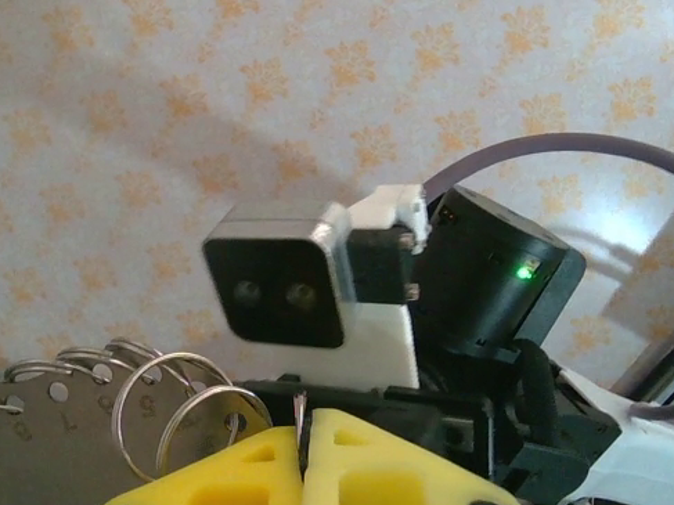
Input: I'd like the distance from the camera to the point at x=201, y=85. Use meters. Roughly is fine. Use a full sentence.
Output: In camera coordinates, the point at x=201, y=85 has a depth of 0.59 m.
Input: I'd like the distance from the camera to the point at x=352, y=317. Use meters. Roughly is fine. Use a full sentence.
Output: In camera coordinates, the point at x=352, y=317 has a depth of 0.17 m.
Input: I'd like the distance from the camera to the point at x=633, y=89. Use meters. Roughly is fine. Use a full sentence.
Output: In camera coordinates, the point at x=633, y=89 has a depth of 0.61 m.
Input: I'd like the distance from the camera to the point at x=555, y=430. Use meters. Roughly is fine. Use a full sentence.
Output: In camera coordinates, the point at x=555, y=430 has a depth of 0.25 m.
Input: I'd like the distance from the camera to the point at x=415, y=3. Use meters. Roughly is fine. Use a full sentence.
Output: In camera coordinates, the point at x=415, y=3 has a depth of 0.57 m.
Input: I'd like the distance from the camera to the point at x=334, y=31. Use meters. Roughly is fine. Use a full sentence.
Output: In camera coordinates, the point at x=334, y=31 has a depth of 0.58 m.
